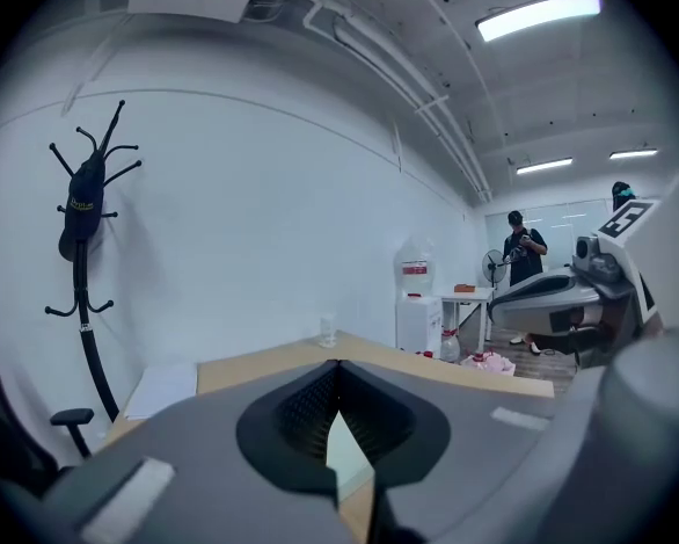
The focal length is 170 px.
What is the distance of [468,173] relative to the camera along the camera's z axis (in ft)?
7.806

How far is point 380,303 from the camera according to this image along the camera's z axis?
1.273m

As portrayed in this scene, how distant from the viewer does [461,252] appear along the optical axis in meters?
2.734

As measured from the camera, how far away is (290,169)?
873 mm

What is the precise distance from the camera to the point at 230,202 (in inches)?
26.98

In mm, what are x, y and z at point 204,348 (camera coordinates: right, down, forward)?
(-568, 320, 586)

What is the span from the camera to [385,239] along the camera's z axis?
1.344 meters

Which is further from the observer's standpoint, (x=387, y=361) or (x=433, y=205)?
(x=433, y=205)

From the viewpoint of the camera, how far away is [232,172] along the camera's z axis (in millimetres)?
687

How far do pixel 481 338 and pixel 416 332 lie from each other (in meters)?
0.969

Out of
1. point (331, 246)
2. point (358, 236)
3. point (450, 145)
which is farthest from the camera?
point (450, 145)

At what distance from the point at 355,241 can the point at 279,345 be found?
0.771 m

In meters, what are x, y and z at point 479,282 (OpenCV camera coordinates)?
(3.486, 0.239, 3.703)

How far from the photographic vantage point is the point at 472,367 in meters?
0.865

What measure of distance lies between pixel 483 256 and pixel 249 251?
4.701 m

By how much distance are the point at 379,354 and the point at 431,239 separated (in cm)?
169.9

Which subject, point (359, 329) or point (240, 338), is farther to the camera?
point (359, 329)

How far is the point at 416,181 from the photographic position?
5.842 ft

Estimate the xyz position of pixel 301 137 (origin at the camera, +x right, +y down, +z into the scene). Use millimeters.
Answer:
(-229, -836, 920)

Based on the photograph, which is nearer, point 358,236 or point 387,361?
point 387,361

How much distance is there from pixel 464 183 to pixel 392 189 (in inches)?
136.57

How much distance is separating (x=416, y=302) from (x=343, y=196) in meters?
0.917

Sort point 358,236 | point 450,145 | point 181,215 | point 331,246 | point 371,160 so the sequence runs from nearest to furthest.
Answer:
point 181,215 < point 331,246 < point 358,236 < point 371,160 < point 450,145
